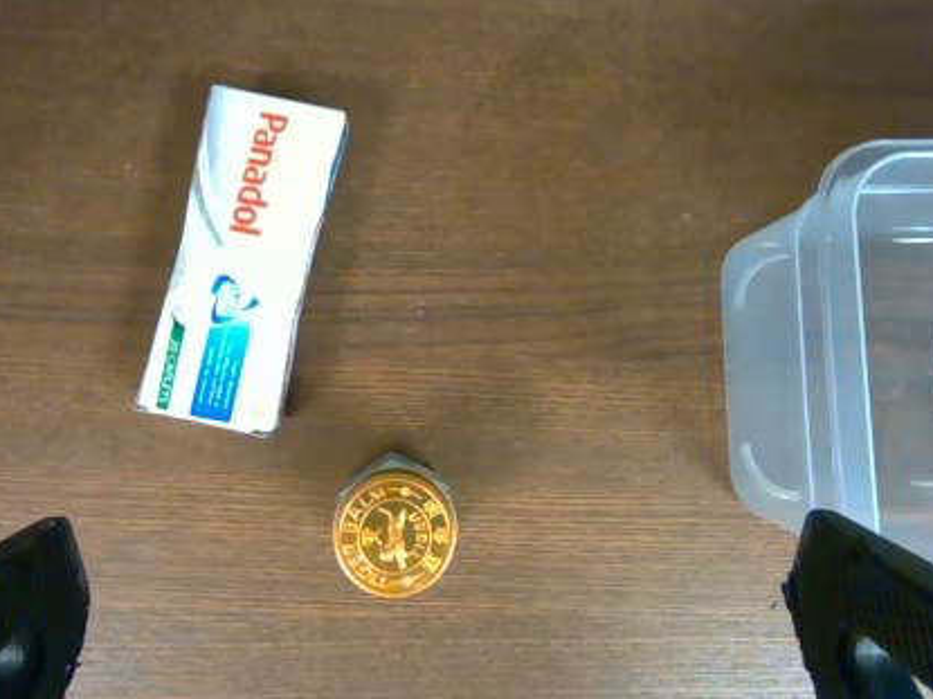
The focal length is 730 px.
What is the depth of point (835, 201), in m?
0.207
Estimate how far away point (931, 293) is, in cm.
30.6
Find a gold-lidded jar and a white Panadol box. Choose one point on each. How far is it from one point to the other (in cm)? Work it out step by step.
Gold-lidded jar: pixel (394, 518), depth ~ 23.1 cm
White Panadol box: pixel (270, 149), depth ~ 26.7 cm
Offset across the image ~ 13.3 cm
Depth offset = 26.7 - 23.1 = 3.6 cm
Total distance = sqrt(offset across the image**2 + depth offset**2) = sqrt(13.3**2 + 3.6**2) = 13.8 cm
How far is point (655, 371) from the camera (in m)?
0.296
